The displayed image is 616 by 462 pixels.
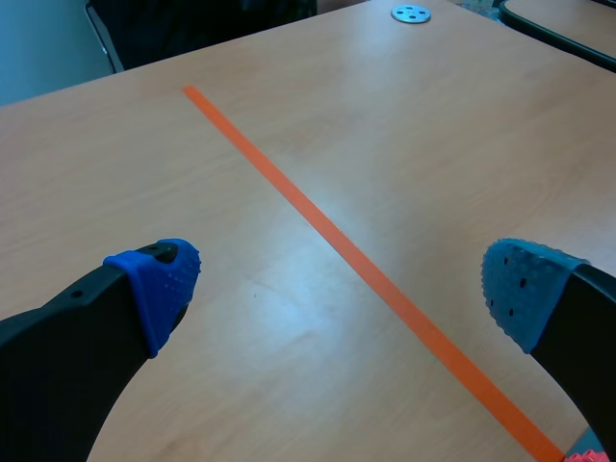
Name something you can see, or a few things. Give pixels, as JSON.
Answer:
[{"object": "disc", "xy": [411, 14]}]

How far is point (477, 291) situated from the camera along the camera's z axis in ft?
1.106

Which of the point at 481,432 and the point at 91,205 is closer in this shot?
the point at 481,432

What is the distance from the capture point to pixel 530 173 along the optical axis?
429 mm

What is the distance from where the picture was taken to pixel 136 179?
40.8 cm

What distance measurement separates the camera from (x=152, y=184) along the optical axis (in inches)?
15.94

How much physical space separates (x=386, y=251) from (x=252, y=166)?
17.7 cm

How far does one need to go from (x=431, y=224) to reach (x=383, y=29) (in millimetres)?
407

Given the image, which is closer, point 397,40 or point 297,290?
point 297,290

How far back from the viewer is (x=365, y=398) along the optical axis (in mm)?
282

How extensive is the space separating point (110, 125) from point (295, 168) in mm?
240

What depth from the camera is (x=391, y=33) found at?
61.3 centimetres

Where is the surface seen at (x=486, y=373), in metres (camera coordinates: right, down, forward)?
(0.138, 0.107, 0.295)

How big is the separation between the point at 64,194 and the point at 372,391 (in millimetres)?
361

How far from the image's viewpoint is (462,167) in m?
0.431

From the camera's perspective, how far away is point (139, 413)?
27.2 cm

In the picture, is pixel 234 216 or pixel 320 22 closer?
pixel 234 216

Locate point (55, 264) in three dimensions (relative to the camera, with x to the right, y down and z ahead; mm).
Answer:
(-235, 24, 344)
